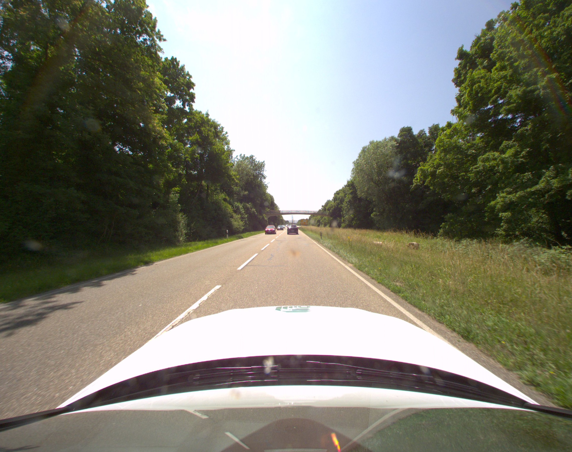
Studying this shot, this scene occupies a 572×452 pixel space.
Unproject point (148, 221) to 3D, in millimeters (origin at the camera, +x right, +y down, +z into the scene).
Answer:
(-10373, -226, 15653)

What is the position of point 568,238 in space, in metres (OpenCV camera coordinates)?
(20.26, 1.01, 15.57)

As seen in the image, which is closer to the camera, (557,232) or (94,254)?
(94,254)

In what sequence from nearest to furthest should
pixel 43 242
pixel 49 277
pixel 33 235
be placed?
pixel 49 277, pixel 33 235, pixel 43 242

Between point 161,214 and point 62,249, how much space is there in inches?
303

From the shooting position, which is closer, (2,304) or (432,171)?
(2,304)

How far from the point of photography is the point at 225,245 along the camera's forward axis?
16.7 metres

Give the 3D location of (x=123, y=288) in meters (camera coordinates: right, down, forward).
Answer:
(-4.07, 1.55, 5.24)

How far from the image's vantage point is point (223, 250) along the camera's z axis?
13.2 metres

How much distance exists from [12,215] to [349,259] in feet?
44.7

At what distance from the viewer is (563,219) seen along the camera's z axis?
1627 cm

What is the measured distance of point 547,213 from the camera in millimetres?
14418

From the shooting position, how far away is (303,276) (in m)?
6.29

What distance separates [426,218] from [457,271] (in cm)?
2725

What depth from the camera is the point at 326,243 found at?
1539cm

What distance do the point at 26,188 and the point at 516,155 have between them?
75.3 feet

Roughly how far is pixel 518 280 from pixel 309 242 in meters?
14.2

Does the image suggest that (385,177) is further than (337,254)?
Yes

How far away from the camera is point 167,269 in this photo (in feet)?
24.4

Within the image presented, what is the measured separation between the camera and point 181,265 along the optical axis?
819cm

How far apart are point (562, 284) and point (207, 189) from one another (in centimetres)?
3228

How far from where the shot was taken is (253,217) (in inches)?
2118

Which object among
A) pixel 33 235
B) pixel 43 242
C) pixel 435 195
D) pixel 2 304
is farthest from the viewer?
pixel 435 195
